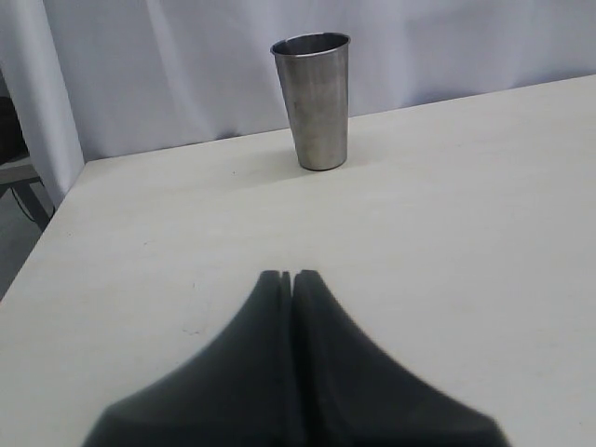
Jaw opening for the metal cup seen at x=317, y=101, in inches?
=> About 2.9 inches.
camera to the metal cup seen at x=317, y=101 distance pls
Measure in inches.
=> I'd say 19.9 inches.
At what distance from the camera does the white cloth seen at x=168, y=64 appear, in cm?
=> 61.8 centimeters from the camera.
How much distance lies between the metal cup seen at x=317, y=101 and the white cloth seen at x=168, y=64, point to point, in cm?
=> roughly 23.7 centimeters
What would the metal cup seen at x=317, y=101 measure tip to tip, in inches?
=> close to 6.4 inches
